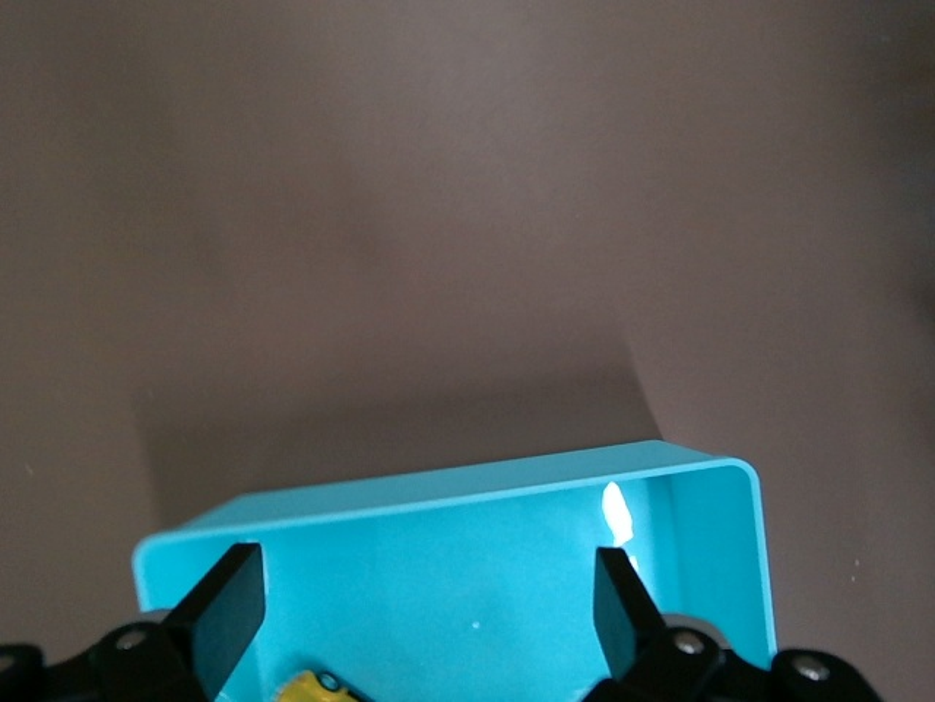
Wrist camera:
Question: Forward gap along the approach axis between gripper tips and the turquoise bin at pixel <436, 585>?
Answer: ~0.211 meters

